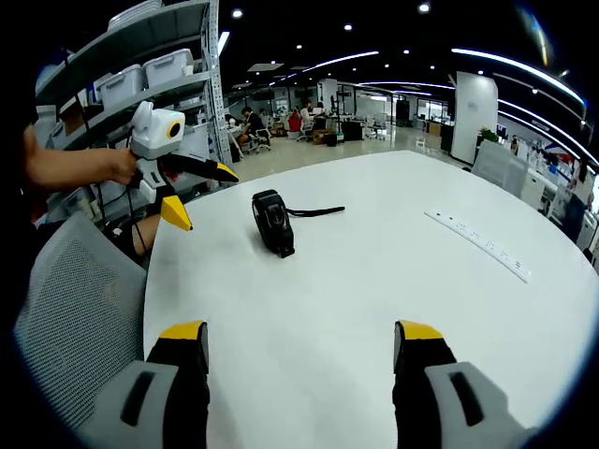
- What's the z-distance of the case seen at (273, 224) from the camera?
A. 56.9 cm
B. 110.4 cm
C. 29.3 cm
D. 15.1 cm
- C
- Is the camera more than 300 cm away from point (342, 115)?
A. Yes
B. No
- A
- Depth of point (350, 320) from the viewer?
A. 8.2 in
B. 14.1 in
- A
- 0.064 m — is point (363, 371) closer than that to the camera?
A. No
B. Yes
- A
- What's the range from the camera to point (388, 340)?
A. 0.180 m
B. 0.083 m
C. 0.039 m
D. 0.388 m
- A
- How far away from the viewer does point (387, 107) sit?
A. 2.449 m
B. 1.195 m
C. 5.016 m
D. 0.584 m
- C
